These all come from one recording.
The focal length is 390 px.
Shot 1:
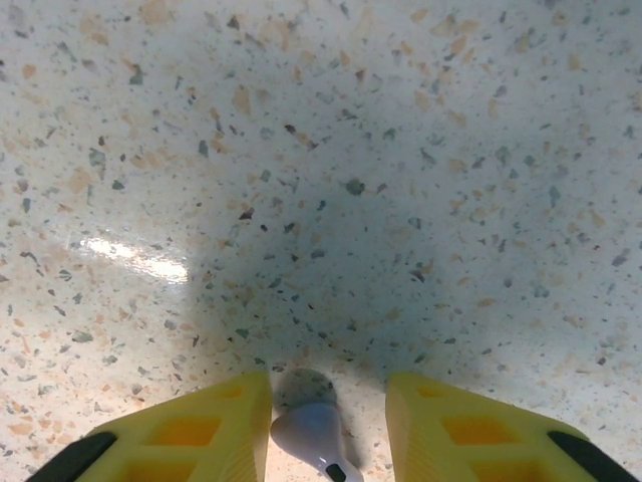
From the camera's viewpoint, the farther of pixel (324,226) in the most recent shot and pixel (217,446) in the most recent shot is pixel (324,226) in the most recent shot.
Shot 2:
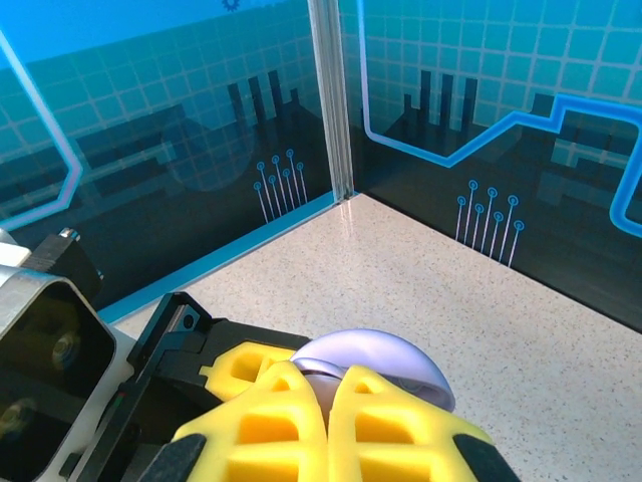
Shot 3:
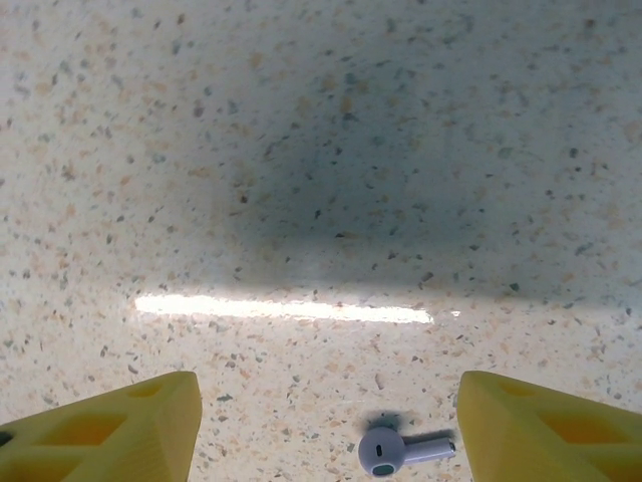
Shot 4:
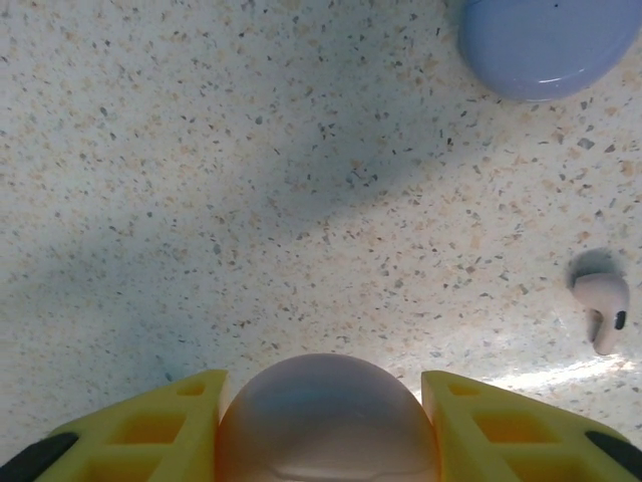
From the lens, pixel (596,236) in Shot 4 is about 14.0 cm away.
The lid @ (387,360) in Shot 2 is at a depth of 10.4 cm.
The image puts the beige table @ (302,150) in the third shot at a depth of 10.9 cm.
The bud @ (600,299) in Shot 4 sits 13.6 cm from the camera.
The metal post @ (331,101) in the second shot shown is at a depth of 83.0 cm.
